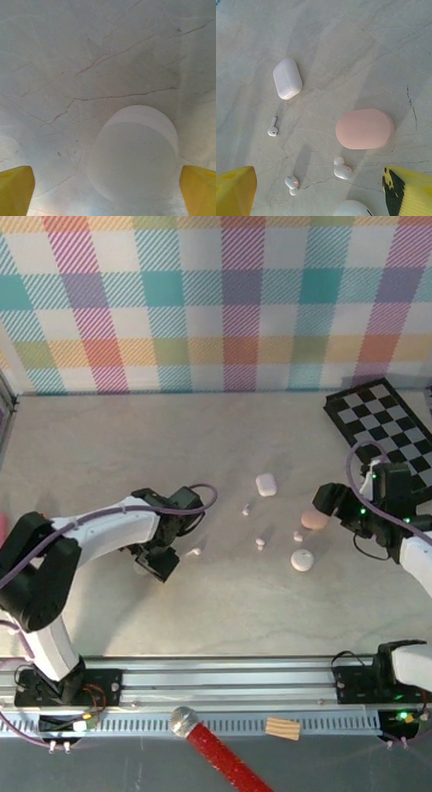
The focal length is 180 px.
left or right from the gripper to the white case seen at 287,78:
left
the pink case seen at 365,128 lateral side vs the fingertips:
right
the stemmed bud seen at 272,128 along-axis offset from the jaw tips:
0.172 m
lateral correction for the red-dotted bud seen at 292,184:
left
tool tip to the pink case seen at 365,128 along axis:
0.081 m
